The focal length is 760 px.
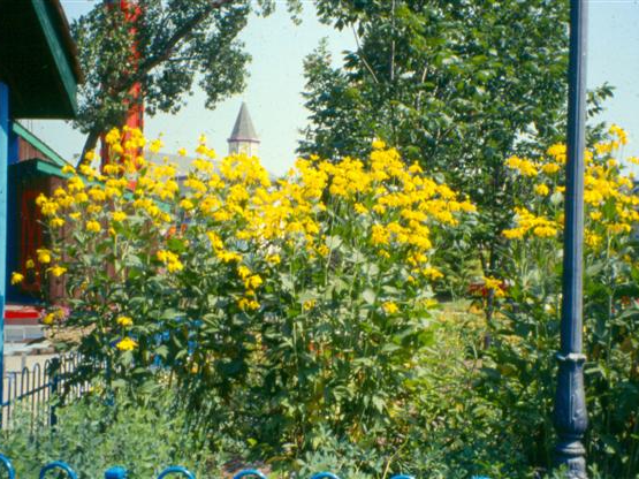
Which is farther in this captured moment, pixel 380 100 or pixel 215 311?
pixel 380 100

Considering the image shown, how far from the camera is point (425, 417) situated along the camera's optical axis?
17.2 ft

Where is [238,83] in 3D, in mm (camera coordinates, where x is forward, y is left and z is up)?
(23866, 2522, 4882)

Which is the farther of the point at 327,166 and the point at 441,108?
the point at 441,108

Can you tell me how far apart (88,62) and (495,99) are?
1447 centimetres

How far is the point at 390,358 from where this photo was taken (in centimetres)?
494

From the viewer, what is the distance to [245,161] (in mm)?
5451

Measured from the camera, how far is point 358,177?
199 inches

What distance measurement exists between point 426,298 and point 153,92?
62.4ft

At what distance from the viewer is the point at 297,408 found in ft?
16.1

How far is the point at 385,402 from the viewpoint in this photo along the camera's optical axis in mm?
4959

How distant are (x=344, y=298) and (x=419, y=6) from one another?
17.4 feet

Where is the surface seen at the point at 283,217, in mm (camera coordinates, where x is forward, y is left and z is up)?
(5015, 235, 148)

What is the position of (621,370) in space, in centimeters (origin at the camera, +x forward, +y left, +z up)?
(451, -178, -77)

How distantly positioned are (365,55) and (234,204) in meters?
4.39

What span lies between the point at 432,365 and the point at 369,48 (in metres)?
4.59

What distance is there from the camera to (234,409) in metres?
5.36

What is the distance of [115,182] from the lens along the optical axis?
5.35m

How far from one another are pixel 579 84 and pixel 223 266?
2.56m

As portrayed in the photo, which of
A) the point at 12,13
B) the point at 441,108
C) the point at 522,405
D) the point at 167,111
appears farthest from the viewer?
the point at 167,111

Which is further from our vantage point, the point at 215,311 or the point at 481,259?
the point at 481,259

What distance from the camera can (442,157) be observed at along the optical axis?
845cm

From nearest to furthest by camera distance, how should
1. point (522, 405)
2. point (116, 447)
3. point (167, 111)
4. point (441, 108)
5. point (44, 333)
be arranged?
1. point (116, 447)
2. point (522, 405)
3. point (441, 108)
4. point (44, 333)
5. point (167, 111)
